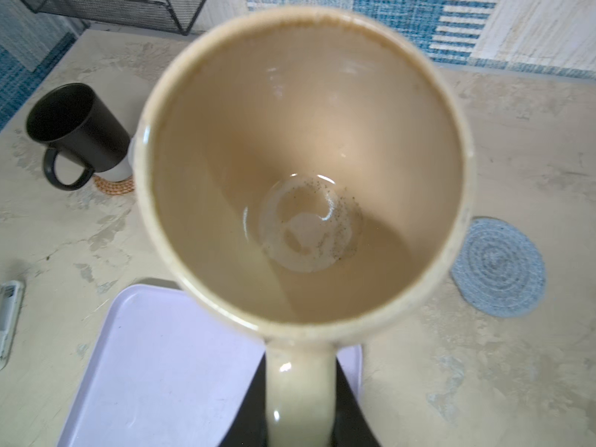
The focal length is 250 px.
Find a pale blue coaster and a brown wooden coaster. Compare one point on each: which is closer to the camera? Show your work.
Pale blue coaster: at (498, 269), depth ≈ 29.2 cm
Brown wooden coaster: at (113, 188), depth ≈ 38.9 cm
Comparison: 29.2 < 38.9
Closer to the camera: pale blue coaster
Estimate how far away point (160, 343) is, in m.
0.300
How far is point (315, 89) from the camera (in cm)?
8.5
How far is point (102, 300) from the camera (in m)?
0.330
